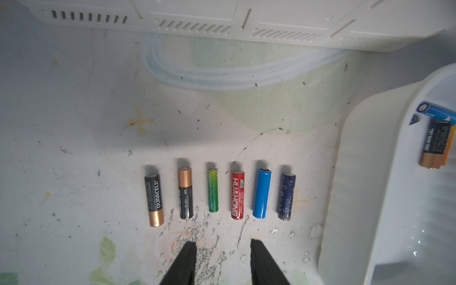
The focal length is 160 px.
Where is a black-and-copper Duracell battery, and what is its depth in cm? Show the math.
Location: (184, 171)
Edges: (184, 167), (187, 218)
Apparent size = sqrt((187 - 184)**2 + (218 - 167)**2) = 51 px
Physical size ~ 4.9 cm
Depth = focal length * physical size / apparent size = 160 * 4.9 / 51 = 15.4 cm
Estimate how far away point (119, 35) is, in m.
0.140
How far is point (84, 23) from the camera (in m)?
0.130
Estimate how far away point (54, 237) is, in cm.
16.3
